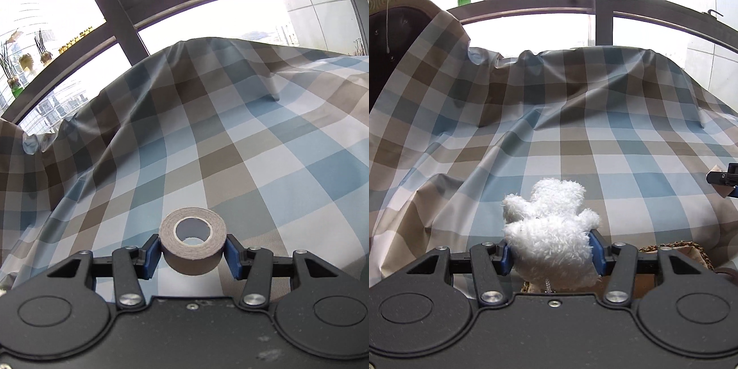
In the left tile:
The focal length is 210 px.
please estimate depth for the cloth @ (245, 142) 31.6 centimeters
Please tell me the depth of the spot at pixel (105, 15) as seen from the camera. 49.8 centimeters
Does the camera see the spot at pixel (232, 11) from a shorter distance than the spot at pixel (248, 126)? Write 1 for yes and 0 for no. 0
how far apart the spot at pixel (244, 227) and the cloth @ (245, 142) 16.4 centimeters
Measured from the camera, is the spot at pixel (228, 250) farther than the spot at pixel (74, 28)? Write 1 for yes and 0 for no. 0
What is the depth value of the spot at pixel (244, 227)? 19.8 centimeters
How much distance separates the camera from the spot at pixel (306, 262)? 8.5 centimeters
